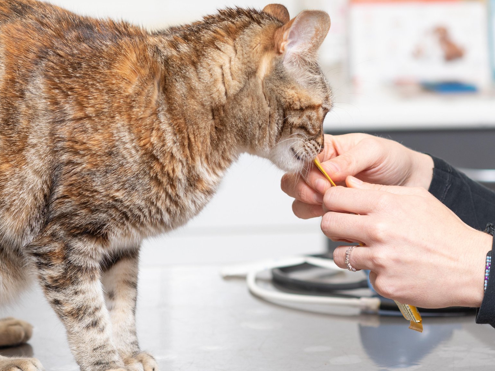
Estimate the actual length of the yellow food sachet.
About 14.1 cm.
